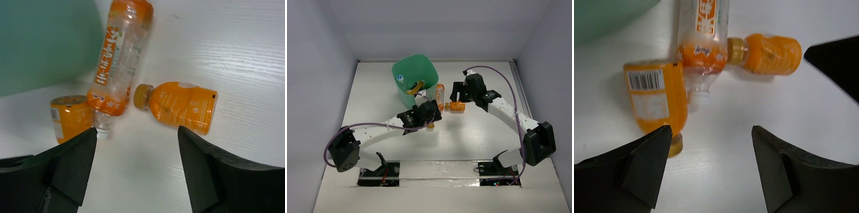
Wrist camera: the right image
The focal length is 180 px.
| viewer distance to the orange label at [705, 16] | 20.5cm |
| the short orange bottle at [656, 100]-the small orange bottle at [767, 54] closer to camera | The short orange bottle |
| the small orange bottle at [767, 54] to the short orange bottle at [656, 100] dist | 16.9cm |
